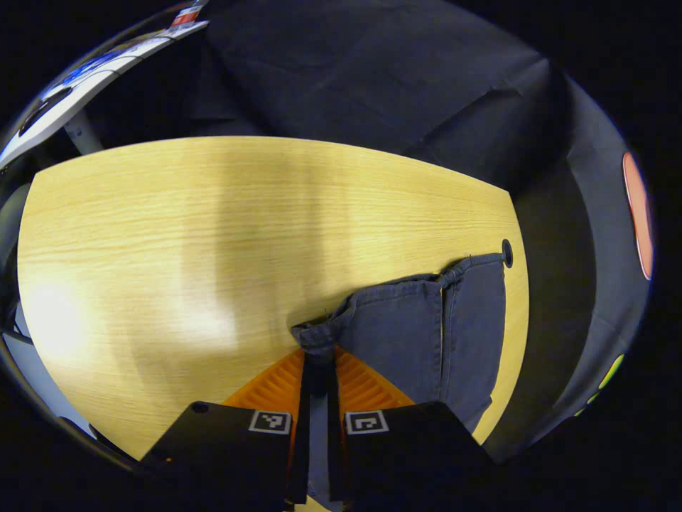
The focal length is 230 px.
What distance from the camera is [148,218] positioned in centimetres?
10.9

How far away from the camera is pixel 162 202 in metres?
0.115

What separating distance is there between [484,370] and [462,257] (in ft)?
0.668

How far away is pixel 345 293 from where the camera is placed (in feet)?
0.565

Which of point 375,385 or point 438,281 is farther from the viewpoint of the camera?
point 438,281

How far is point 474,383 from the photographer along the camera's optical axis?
9.34 inches

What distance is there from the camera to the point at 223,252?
0.133m

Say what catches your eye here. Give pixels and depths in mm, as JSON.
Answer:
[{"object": "wooden table", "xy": [156, 228], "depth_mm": 112}, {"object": "cuffs", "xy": [327, 331], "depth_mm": 143}]

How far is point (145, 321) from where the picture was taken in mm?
100

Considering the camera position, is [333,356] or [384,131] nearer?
[333,356]

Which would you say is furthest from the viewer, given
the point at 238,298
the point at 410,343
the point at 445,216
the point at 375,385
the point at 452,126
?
the point at 452,126

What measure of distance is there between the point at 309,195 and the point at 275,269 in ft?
0.227

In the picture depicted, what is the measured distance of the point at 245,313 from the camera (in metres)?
0.135

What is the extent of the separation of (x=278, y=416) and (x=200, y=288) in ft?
0.330

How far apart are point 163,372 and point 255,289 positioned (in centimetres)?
9.9

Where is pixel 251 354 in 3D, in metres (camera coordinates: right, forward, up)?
(-0.059, 0.131, -0.075)

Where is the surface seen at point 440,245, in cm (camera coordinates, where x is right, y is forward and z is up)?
(10.9, 23.3, 1.3)

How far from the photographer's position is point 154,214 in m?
0.111
